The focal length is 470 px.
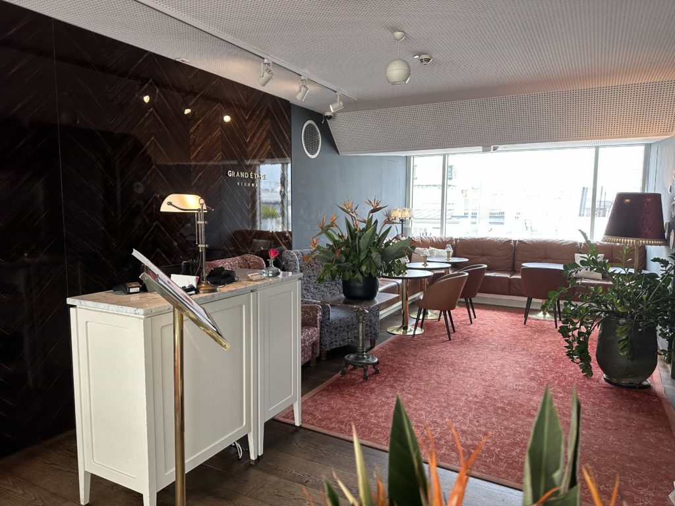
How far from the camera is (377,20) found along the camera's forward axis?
126 inches

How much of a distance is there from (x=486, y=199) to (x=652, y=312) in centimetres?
506

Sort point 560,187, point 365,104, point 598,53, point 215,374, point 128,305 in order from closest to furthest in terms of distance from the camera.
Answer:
point 128,305
point 215,374
point 598,53
point 365,104
point 560,187

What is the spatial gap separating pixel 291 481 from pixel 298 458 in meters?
0.24

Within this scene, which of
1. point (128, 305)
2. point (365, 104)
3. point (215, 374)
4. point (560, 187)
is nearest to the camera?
point (128, 305)

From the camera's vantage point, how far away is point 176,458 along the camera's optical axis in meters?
1.56

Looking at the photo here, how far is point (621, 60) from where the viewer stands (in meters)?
4.04

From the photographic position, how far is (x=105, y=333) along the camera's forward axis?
2154mm

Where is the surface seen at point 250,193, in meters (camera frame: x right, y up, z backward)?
(-0.92, 0.64, -5.03)

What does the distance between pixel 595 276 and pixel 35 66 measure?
6.64 m

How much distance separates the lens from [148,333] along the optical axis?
2.05 m

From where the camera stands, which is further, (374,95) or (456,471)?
(374,95)

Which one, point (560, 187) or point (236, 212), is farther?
point (560, 187)

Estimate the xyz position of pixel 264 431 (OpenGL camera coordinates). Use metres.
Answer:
(-0.49, -1.19, -3.15)

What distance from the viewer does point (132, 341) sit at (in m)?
2.07

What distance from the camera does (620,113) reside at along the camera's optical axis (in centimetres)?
492

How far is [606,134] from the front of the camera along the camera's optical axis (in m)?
5.09

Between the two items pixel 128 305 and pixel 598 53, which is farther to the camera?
pixel 598 53

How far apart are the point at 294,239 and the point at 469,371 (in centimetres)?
262

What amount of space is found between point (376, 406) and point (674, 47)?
11.8ft

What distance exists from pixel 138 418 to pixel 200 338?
0.45 m

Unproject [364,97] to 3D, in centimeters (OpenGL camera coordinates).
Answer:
(33, 185, -561)

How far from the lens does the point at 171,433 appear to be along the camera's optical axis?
2.21 metres
